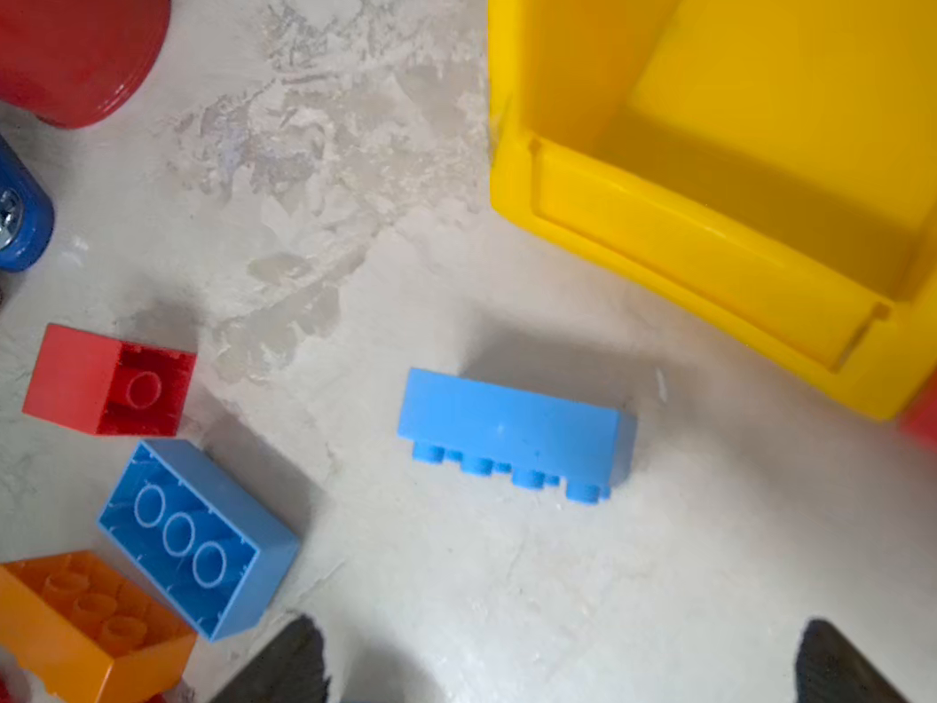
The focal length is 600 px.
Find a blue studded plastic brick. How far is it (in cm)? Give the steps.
Pixel: (182, 520)
Edges: (123, 473), (268, 602)
Apparent span = √((268 − 123)² + (602 − 473)²) = 194 px
Actual span ≈ 7.0 cm
Distance from the camera = focal length × actual span / apparent span = 600 × 7.0 / 194 = 21.6 cm
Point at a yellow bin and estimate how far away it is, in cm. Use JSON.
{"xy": [832, 13], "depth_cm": 19.3}
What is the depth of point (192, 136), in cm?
26.3
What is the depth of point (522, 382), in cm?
20.3
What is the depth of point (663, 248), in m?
0.158
